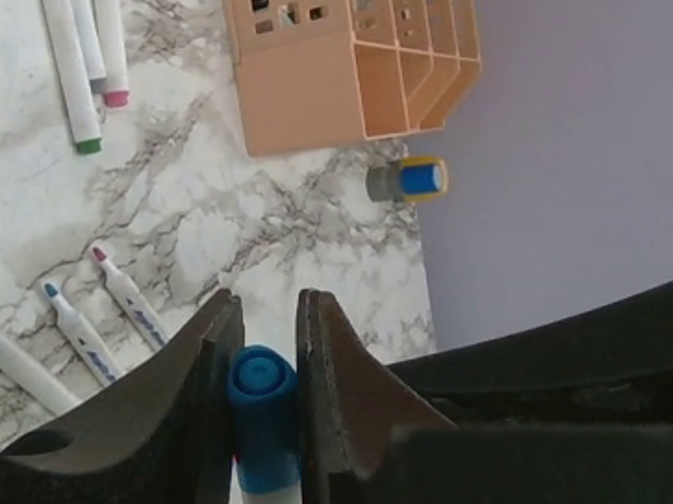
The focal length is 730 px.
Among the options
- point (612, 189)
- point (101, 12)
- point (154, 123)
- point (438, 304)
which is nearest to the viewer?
point (101, 12)

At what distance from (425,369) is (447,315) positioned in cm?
66.8

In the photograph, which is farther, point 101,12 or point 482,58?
point 482,58

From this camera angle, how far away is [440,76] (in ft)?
2.135

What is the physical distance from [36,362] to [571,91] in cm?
58.9

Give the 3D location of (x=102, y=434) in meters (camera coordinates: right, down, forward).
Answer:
(-0.025, 0.019, 0.076)

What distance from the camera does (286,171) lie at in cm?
54.4

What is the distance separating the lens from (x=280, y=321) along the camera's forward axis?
52.0 centimetres

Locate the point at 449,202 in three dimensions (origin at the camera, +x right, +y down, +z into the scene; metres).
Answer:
(0.123, -0.055, 0.803)

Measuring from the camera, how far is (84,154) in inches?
14.00

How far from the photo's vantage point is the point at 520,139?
75.7cm

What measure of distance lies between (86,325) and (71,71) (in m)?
0.123

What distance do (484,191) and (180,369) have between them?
71.4 centimetres

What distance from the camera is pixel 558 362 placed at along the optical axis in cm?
16.3

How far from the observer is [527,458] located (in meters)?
0.035

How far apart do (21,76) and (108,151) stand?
62 millimetres

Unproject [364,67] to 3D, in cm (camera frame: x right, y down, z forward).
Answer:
(1.9, -13.0, 50.8)

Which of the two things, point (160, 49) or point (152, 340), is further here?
point (160, 49)

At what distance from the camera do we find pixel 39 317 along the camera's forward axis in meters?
0.329

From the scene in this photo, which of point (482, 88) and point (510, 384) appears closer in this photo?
point (510, 384)

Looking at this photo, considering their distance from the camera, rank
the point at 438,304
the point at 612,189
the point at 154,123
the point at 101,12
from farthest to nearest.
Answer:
the point at 438,304
the point at 612,189
the point at 154,123
the point at 101,12

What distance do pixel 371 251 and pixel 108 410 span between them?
594mm

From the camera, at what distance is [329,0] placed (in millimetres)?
450
